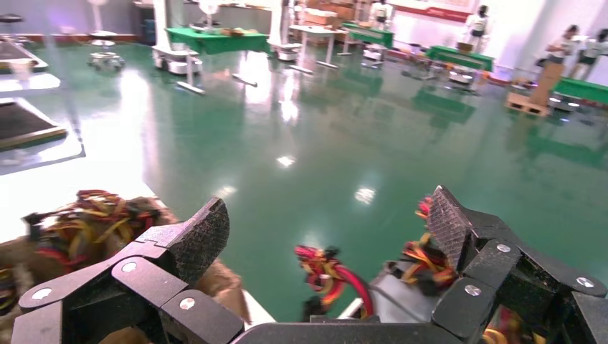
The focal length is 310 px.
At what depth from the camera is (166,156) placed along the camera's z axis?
2.315 metres

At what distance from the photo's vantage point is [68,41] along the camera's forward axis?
4045mm

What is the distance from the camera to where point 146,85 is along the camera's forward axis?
11.463 feet

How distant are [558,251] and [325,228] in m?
1.503

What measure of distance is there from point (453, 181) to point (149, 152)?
94.44 inches

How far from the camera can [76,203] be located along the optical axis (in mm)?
449

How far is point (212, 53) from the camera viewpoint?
11.027ft

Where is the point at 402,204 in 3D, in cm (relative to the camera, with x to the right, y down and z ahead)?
(67.0, 20.3, 217.8)

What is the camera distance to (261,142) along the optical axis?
266.2 cm

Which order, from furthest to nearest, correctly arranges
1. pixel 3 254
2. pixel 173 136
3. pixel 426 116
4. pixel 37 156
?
pixel 426 116 > pixel 173 136 > pixel 37 156 > pixel 3 254

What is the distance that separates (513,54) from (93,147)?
6176 mm

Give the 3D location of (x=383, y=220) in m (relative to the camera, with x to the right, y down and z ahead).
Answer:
(0.499, 0.289, 2.009)

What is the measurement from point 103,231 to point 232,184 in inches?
65.73

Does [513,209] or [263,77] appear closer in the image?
[513,209]

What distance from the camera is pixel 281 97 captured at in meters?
3.660

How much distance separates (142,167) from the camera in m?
2.162

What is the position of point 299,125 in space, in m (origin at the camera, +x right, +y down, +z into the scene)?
(-0.068, -0.491, 3.051)

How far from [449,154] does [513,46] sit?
3.698 metres

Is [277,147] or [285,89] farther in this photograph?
[285,89]

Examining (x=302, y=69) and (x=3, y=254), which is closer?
(x=3, y=254)

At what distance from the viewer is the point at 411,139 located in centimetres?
309.7

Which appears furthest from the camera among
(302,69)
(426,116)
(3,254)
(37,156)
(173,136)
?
(302,69)

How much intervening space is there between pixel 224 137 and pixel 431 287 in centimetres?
251.2
